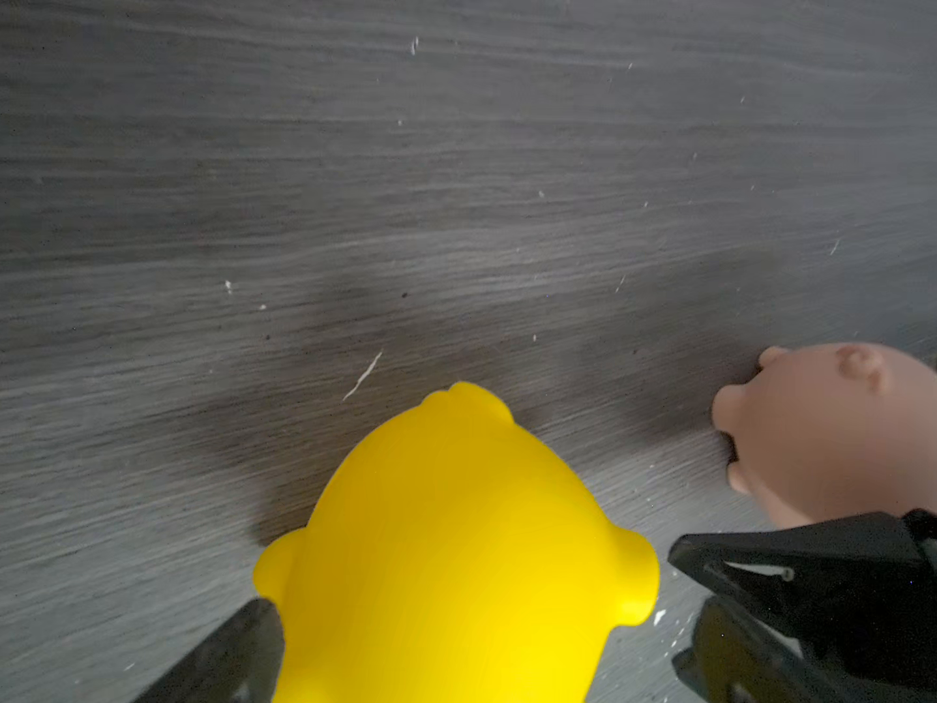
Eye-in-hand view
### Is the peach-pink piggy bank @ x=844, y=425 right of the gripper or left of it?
right

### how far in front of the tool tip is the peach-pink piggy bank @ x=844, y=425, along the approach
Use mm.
120

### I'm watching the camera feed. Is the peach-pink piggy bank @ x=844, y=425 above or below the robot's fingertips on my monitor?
above

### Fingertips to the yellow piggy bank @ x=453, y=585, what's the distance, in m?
0.010

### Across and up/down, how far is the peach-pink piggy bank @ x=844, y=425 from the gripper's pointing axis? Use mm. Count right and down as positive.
(180, 30)

